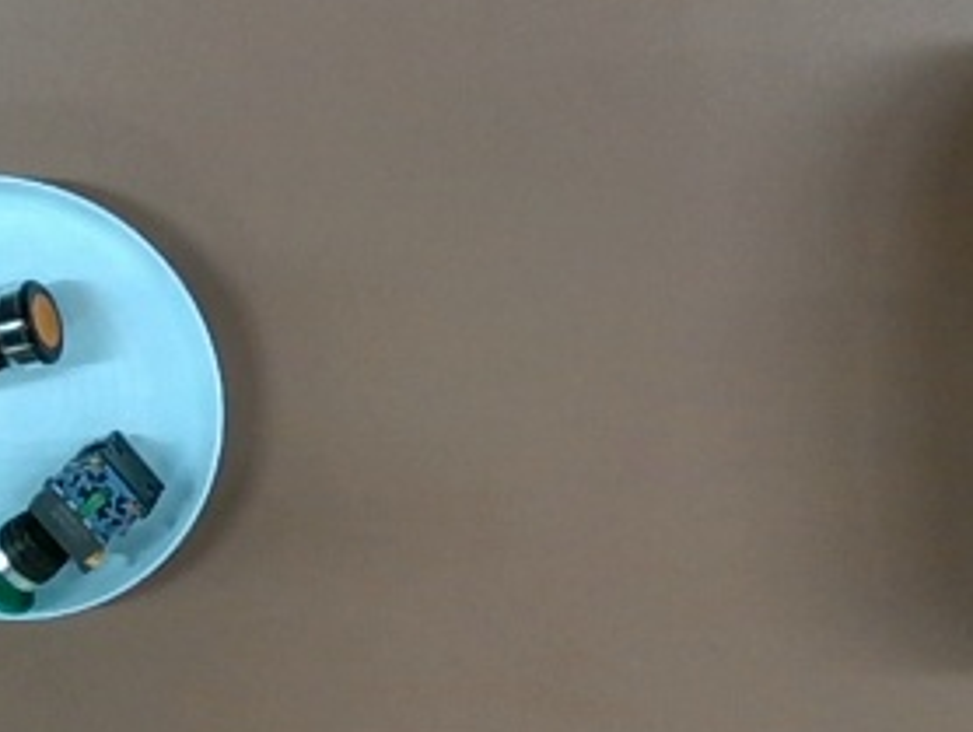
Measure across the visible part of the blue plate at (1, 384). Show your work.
Physical span ~ 18.0 cm
Edges: (1, 176), (1, 621)
Span in the image = 621 - 176 = 445 px
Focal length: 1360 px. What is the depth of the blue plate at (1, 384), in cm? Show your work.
Depth = focal length * physical span / span in the image = 1360 * 18.0 / 445 = 55.0 cm
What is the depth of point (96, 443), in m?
0.558
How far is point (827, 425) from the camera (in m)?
0.543
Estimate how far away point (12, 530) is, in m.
0.539
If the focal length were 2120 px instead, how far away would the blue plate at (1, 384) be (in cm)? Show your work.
Depth = focal length * physical span / span in the image = 2120 * 18.0 / 445 = 85.8 cm
